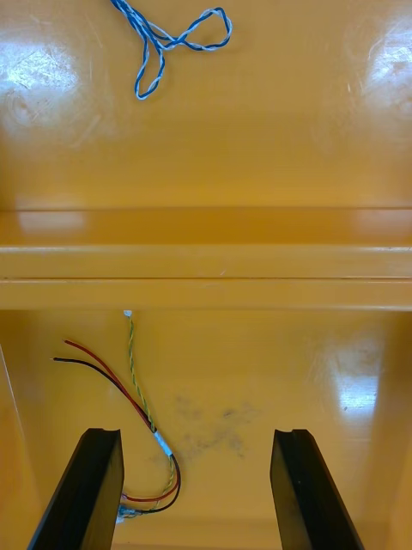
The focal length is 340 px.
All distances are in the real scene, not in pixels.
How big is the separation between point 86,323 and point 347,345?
176 mm

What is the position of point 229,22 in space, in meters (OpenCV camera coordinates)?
(0.015, -0.125, 0.166)

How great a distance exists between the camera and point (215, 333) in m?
0.227

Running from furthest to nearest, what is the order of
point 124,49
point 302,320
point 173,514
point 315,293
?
point 173,514, point 302,320, point 124,49, point 315,293

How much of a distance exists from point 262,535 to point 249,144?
0.321 m

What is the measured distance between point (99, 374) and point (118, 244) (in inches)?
5.29

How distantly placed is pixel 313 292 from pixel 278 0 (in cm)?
14.2

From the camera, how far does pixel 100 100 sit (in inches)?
7.10

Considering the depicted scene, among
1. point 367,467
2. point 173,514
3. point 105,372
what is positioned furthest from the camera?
point 173,514

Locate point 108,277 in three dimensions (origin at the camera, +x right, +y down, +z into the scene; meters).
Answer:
(-0.039, 0.001, 0.147)

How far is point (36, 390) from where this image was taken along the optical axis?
24.9cm

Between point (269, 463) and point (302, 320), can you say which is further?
point (269, 463)

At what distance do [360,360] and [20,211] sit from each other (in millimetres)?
240

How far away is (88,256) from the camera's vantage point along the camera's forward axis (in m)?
0.144

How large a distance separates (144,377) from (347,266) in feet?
0.531

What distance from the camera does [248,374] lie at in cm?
23.8

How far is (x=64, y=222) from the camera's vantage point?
181 mm

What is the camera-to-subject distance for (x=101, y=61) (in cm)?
17.4

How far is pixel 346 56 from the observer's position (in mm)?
169

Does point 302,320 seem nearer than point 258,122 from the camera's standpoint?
No

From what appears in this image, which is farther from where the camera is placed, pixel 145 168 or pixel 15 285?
pixel 145 168

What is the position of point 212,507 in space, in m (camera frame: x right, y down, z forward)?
(0.012, 0.197, 0.284)

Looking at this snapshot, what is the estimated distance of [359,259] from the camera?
13.9 centimetres
